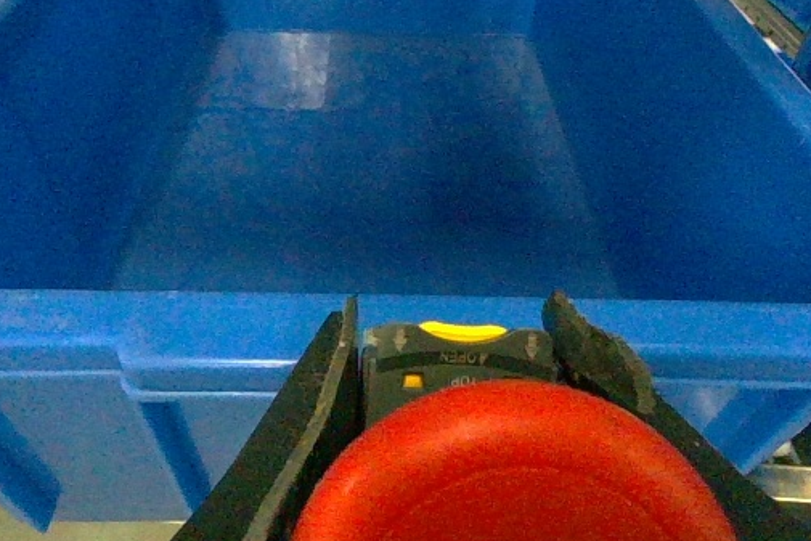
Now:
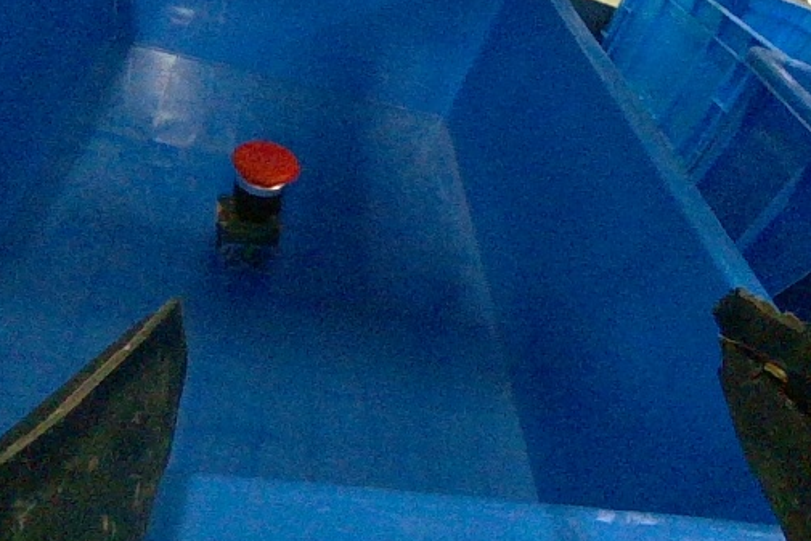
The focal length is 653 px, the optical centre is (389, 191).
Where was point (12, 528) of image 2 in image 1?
on the gripper
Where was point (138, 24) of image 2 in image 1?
[226, 11]
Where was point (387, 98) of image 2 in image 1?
[466, 28]
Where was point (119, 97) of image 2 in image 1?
[219, 77]
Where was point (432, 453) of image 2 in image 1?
hidden
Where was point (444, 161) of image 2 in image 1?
[530, 75]
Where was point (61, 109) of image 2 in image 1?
[169, 95]
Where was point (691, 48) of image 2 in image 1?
out of view
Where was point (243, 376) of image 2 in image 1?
[352, 292]
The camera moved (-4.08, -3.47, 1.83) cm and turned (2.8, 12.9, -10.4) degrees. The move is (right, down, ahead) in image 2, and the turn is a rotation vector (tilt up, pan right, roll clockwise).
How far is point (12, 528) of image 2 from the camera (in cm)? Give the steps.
Same point in image 1: it moves with the camera, so can't triangulate
Depth ≈ 6.2 cm
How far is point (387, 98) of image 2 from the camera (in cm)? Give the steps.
Same point in image 1: (466, 28)
Lens distortion: small
Without the rotation = (466, 28) rotated by (-2.8, -12.9, 10.4) degrees = (344, 65)
Shift in x = 344 - 387 = -43 px
Pixels from centre = 344 - 389 = -45 px
Depth = (focal length * move right - pixels from centre * move ahead) / shift = (653 * (-4.08) - (-45) * 1.83) / (-43) = (-2664.24 - (-82.35)) / (-43) = -2581.89 / (-43) = 60.0 cm
